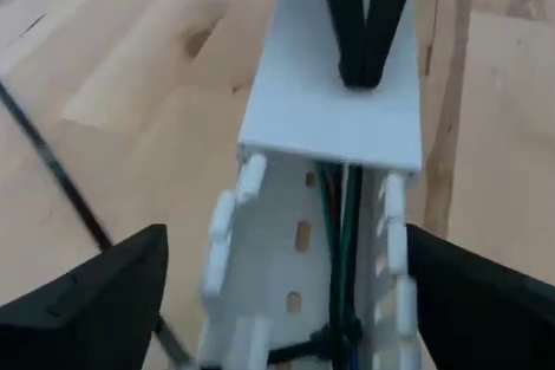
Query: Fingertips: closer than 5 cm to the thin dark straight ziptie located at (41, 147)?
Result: nope
